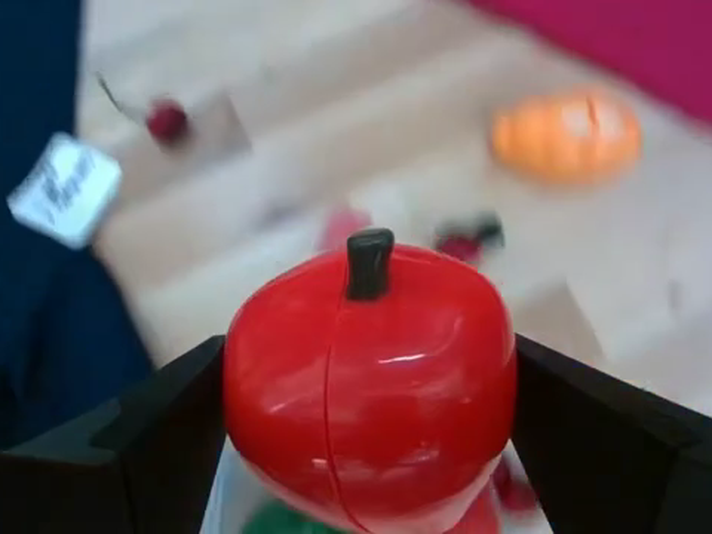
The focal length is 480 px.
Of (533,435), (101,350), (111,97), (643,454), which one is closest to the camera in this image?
(643,454)

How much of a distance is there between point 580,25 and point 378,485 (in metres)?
0.277

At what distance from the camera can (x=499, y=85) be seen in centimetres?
26.6

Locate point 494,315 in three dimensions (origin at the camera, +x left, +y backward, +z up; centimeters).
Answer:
(-2.5, -8.9, -0.9)

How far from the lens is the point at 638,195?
26.6 centimetres

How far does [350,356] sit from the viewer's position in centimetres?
7.9

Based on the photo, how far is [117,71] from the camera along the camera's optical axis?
248 mm

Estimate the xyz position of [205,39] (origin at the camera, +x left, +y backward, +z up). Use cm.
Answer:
(8.2, -25.4, 12.3)

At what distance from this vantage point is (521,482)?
0.241m

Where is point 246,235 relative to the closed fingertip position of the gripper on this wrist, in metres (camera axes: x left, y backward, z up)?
(0.058, -0.136, 0.037)

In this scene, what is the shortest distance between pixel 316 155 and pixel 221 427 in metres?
0.186

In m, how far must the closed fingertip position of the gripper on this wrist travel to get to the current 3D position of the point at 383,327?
0.030

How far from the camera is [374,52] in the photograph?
0.858 feet

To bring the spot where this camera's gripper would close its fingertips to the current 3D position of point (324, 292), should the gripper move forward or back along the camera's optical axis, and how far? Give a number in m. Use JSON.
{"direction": "back", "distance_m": 0.022}

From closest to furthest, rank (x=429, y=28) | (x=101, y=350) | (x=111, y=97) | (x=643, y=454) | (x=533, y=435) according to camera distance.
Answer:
1. (x=643, y=454)
2. (x=533, y=435)
3. (x=101, y=350)
4. (x=111, y=97)
5. (x=429, y=28)

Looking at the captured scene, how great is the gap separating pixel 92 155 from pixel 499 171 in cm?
21.2

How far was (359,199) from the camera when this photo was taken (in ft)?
0.829

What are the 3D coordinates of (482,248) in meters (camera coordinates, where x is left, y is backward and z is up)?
(-0.063, -0.248, 0.009)

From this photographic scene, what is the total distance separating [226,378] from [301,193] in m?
0.174

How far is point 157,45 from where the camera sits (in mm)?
251

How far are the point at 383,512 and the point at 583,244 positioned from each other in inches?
8.60

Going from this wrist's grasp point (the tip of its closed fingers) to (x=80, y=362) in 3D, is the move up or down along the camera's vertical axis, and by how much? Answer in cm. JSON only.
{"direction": "down", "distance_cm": 2.6}

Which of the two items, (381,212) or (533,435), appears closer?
(533,435)

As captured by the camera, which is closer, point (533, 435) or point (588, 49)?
point (533, 435)

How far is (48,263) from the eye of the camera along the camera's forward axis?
220 mm

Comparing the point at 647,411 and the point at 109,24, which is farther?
the point at 109,24

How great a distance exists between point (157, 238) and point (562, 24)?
24.4 cm
